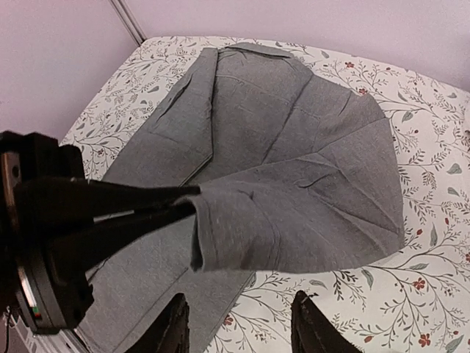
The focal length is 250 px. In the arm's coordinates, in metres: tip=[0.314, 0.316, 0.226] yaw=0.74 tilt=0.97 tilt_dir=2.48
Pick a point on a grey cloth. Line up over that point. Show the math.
Grey cloth: at (288, 154)
Going straight down, the gripper lands at: (282, 300)
Error right in the picture ≈ 0.026 m
Error up in the picture ≈ 0.202 m
Picture right, in the arm's axes = (cos(yaw), sin(yaw)) = (cos(0.74), sin(0.74)) = (0.738, 0.674)
Picture up, in the arm's axes = (-sin(yaw), cos(yaw)) = (-0.674, 0.738)
Move = error right · picture right + error up · picture up = 0.026 · (0.738, 0.674) + 0.202 · (-0.674, 0.738) = (-0.117, 0.167) m
Goal = tip + move = (0.314, 0.316) + (-0.117, 0.167) = (0.197, 0.483) m
Length of the move = √((-0.117)² + 0.167²) = 0.204 m
Lined up to begin with (within 0.02 m)? 0.204 ≥ 0.02, so no
